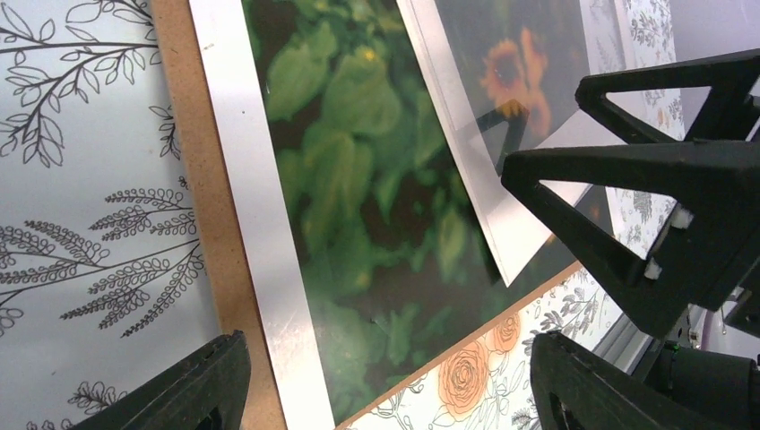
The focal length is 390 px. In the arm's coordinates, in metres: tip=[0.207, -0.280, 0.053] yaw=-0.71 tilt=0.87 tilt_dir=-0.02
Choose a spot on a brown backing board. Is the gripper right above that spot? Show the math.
Brown backing board: at (225, 262)
Where the gripper would land: (302, 326)
Offset right in the picture ≈ -0.025 m
Offset up in the picture ≈ 0.022 m
Picture right, in the arm's axes = (cos(yaw), sin(yaw)) = (cos(-0.71), sin(-0.71)) = (0.758, -0.652)
Picture up, in the arm's axes = (-sin(yaw), cos(yaw)) = (0.652, 0.758)
Move = offset right * picture right + offset up * picture up = -0.025 * (0.758, -0.652) + 0.022 * (0.652, 0.758) = (-0.005, 0.033) m
New position = tip + move = (0.207, -0.280) + (-0.005, 0.033) = (0.202, -0.247) m
Length of the move = sqrt((-0.005)^2 + 0.033^2) = 0.033 m
Lined up (within 0.02 m)? 0.033 >= 0.02, so no
